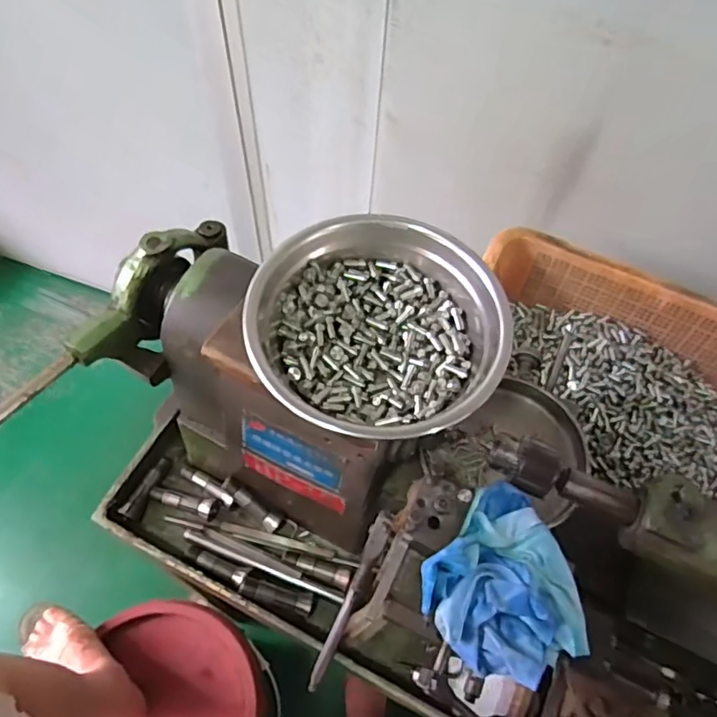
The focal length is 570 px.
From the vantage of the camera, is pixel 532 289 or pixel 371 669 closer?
pixel 371 669

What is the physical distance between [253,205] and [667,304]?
2.307 ft

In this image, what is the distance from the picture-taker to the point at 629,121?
623mm

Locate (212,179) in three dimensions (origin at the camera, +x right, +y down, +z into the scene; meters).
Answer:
(-0.284, -0.349, 1.099)

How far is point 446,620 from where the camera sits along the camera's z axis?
386mm

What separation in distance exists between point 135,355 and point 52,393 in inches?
45.38

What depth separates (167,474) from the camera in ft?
2.177

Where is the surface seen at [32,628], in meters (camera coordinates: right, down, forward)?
(-0.477, 0.395, 0.828)

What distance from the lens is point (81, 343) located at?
460mm

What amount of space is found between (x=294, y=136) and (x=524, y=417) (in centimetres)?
59.2

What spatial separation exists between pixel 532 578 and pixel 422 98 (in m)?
0.594

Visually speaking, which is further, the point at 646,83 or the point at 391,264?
the point at 646,83

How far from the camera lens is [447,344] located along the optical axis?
1.314 feet

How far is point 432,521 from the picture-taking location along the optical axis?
1.319ft

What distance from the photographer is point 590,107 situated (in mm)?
637

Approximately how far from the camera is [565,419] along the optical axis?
0.519 m

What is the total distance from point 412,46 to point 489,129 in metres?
0.140

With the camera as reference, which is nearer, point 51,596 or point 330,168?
point 330,168

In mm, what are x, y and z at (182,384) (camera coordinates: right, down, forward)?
(-164, 24, 527)

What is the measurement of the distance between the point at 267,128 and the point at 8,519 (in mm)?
1153

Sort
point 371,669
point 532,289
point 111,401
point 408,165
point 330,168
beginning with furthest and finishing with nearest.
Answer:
point 111,401 > point 330,168 > point 408,165 > point 532,289 > point 371,669

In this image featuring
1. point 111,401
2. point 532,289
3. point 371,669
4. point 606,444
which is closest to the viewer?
point 371,669

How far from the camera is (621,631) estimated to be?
46.5 centimetres
